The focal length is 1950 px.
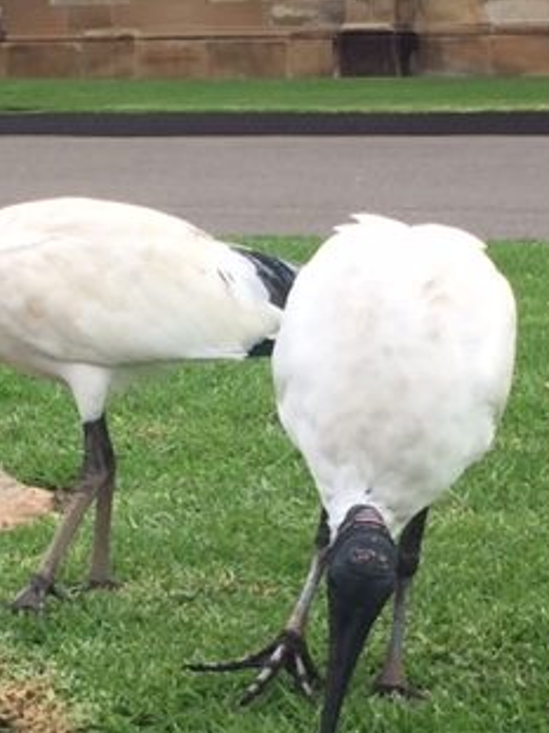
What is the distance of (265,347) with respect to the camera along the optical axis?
4102 mm

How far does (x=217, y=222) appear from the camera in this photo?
440 inches

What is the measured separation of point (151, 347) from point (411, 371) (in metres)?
1.01

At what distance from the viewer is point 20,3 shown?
28092 mm

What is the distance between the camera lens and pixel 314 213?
11634mm

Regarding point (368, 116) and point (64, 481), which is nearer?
point (64, 481)

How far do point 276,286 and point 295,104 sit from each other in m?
15.3

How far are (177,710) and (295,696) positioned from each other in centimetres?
23

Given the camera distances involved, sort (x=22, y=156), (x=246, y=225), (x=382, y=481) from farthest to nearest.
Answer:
(x=22, y=156)
(x=246, y=225)
(x=382, y=481)

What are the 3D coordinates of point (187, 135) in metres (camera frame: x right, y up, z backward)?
(-0.80, 2.10, -17.88)

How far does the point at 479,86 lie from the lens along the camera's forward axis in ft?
74.0

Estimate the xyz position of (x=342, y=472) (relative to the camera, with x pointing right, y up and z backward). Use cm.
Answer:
(11, -17, -306)

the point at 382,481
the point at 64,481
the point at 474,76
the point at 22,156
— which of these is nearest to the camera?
the point at 382,481

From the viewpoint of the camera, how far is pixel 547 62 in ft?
83.0

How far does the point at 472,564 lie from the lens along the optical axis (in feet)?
13.7

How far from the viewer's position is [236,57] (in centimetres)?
2681

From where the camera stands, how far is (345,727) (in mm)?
3225

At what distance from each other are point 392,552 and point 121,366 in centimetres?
157

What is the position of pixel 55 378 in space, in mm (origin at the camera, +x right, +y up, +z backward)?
(-474, -25, -4207)

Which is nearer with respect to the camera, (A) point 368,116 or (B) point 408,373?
(B) point 408,373

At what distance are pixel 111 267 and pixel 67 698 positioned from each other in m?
1.00

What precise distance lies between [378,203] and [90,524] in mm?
7679
